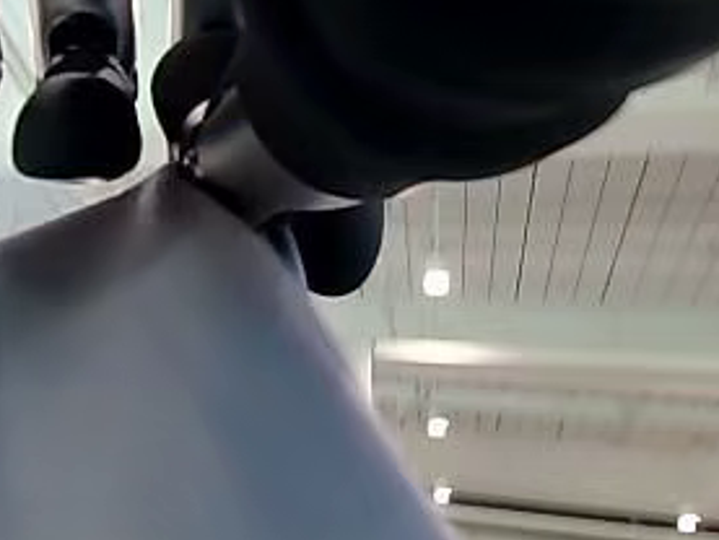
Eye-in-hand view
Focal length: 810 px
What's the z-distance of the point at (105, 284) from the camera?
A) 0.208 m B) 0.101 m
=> B
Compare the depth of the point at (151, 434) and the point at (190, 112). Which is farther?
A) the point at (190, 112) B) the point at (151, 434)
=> A
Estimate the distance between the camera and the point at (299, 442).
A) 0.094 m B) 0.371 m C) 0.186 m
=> A
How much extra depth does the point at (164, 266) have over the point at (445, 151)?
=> 0.021 m.
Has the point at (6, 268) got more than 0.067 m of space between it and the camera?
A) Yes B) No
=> A
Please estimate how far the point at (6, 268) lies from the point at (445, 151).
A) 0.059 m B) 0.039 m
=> A
